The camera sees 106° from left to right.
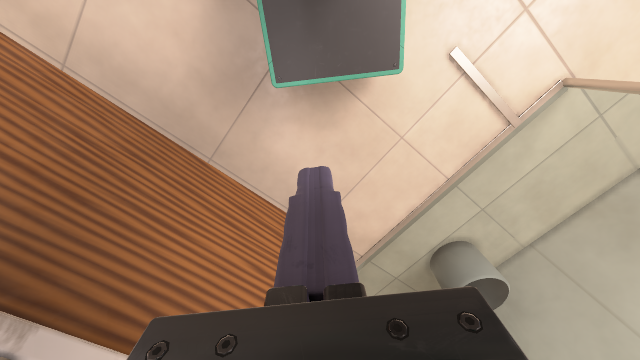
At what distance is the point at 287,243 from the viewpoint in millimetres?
96

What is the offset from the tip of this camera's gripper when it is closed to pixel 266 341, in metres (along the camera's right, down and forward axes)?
(-0.008, 0.036, -0.116)

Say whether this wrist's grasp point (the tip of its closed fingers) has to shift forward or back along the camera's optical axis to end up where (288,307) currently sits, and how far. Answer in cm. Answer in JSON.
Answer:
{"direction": "back", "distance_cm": 10.9}

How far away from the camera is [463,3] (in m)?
0.86

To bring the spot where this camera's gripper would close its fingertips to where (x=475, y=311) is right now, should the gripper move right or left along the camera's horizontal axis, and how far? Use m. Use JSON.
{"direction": "right", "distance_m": 0.037}

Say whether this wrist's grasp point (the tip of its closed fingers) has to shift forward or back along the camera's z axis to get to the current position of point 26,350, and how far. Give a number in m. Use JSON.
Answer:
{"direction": "forward", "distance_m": 0.060}

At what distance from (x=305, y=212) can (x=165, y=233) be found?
1.570ft

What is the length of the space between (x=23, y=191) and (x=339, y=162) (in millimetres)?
916

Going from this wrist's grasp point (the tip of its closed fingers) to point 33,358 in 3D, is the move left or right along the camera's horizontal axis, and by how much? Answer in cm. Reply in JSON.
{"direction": "left", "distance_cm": 26.4}

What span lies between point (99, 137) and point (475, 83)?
1.22 meters

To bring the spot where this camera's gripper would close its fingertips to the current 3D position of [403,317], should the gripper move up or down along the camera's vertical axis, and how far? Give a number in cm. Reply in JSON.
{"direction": "down", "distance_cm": 3.2}

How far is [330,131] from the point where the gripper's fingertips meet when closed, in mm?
901

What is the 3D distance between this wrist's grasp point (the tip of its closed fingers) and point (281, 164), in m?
0.95

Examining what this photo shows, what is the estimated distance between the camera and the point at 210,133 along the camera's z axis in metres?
1.03

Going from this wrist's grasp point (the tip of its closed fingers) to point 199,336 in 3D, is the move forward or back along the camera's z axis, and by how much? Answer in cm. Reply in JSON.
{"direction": "back", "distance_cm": 11.3}

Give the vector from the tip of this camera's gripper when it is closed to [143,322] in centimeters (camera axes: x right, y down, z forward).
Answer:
(-25.1, 20.7, 18.4)

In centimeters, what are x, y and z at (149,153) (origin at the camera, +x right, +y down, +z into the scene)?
(-42.7, -6.6, 61.3)

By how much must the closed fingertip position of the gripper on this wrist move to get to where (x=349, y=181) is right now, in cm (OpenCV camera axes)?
(14.2, 0.8, 98.1)

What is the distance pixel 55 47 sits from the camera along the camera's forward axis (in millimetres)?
883

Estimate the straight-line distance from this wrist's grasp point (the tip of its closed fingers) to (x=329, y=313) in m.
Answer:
0.12
